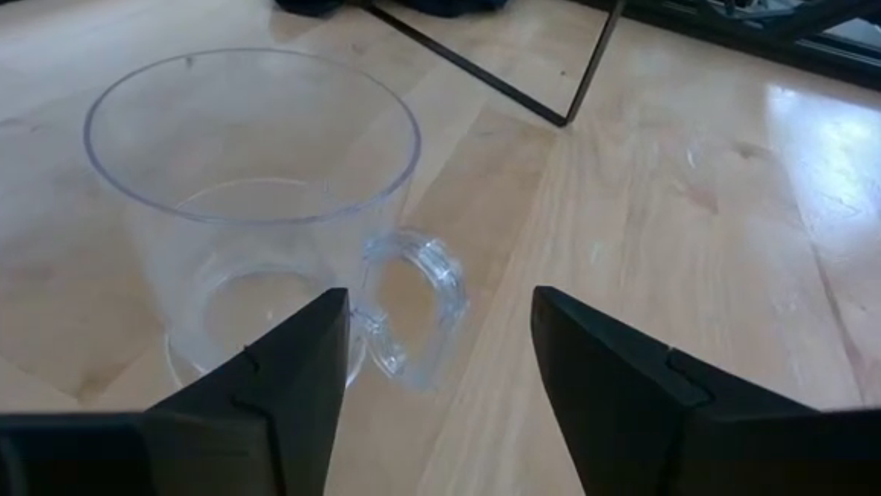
Q1. how do i move the hand so it points straight at the handle, left/right and up/down
Measure in centimetres.
A1. 0.5 to the left, then 4.3 down

Q2. how far do I still have to push forward to be even with the handle
Measure in centimetres. Digits only.
A2. 4.1

